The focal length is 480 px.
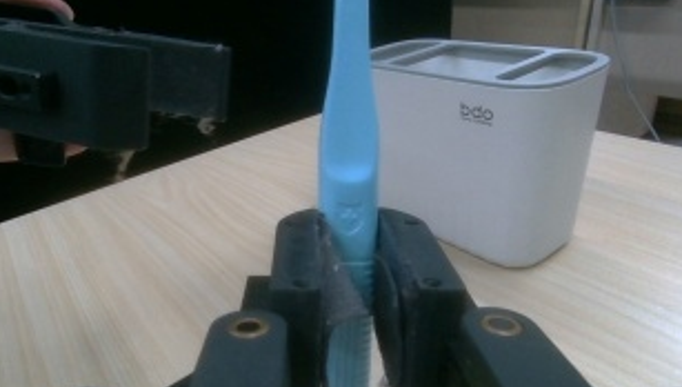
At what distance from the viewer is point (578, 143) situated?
27.0cm

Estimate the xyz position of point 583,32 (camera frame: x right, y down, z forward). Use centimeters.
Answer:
(72.6, -48.4, 153.6)

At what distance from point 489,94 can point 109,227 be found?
30.0 cm

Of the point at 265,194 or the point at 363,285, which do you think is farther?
the point at 265,194

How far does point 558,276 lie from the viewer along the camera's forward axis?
0.29 m

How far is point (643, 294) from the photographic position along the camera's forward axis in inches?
10.60

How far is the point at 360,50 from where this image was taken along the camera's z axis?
0.259 feet

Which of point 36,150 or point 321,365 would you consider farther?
point 36,150

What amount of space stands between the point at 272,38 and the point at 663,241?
0.58m

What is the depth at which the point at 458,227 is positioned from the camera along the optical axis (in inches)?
12.19

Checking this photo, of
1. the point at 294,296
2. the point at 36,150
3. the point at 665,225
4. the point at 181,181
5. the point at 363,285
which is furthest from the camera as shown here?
the point at 181,181

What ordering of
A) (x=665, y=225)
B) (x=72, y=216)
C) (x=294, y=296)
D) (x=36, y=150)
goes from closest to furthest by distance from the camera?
(x=294, y=296), (x=36, y=150), (x=665, y=225), (x=72, y=216)

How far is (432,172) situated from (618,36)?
1.49 m

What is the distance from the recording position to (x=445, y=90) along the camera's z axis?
0.27 m

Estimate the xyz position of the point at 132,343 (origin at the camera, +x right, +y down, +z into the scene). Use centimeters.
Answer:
(-11.8, 8.4, 25.9)

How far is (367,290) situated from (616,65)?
1720 millimetres

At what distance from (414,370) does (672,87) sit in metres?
1.70

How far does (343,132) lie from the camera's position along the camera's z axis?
0.266 feet

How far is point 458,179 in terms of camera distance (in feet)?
0.96

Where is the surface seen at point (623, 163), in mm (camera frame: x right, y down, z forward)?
(229, -24, 412)

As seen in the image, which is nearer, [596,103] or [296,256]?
[296,256]

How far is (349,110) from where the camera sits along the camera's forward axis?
80 millimetres

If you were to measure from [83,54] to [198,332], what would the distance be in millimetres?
200
